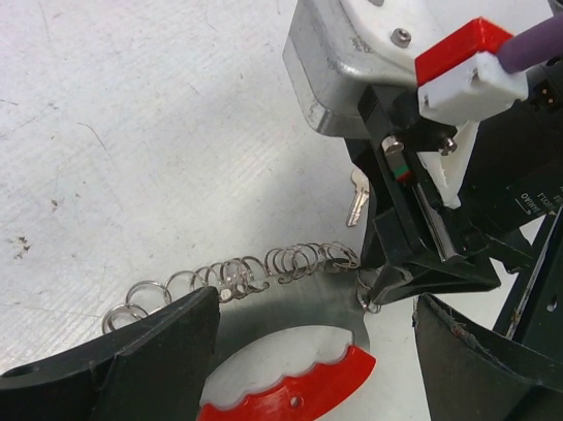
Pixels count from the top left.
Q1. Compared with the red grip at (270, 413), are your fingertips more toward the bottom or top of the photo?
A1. The fingertips are nearer the top of the photo than the red grip at (270, 413).

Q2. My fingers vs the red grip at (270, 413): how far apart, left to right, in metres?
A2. I need to move sideways to line up with the red grip at (270, 413), and the move is 0.028 meters to the left.

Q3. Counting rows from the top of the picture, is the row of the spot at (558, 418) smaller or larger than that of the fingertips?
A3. The row number is larger for the spot at (558, 418).

